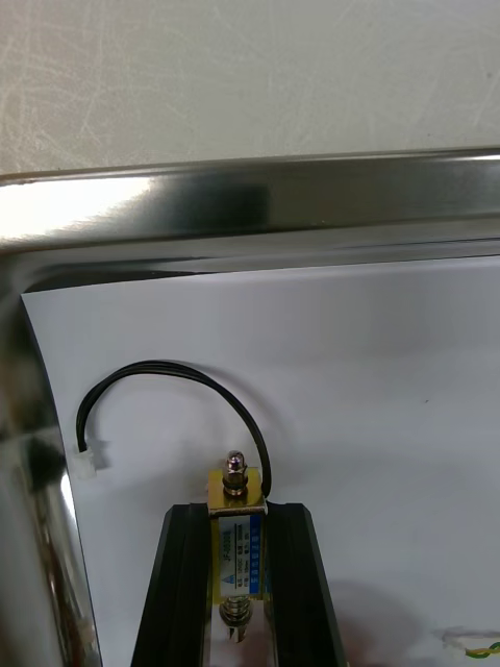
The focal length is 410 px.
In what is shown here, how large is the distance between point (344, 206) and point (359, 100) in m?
0.042

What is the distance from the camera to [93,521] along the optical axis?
112 millimetres

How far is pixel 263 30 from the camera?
0.089 meters

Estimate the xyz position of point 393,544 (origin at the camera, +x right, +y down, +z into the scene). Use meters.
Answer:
(0.047, 0.067, 0.123)

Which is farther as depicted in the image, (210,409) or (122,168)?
(210,409)

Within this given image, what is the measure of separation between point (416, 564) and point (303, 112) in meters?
0.134

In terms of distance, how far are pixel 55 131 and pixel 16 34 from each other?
0.020 meters

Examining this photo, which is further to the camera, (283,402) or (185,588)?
(283,402)

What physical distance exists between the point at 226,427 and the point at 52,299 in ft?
0.176

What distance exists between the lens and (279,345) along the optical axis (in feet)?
0.341

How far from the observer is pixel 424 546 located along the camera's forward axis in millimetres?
124

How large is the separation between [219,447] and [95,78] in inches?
3.65

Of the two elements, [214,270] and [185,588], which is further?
[214,270]

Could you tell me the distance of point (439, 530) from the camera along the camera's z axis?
0.123m

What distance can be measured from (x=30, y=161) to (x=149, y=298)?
4.0cm

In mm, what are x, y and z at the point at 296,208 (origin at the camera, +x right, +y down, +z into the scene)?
(9, -19, 68)

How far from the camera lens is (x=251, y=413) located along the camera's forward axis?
108 millimetres

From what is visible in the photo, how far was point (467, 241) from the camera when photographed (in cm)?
9.7

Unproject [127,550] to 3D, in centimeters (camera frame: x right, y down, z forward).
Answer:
(-3.2, 6.5, 11.5)

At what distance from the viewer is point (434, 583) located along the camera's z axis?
128 mm

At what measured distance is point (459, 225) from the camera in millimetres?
74
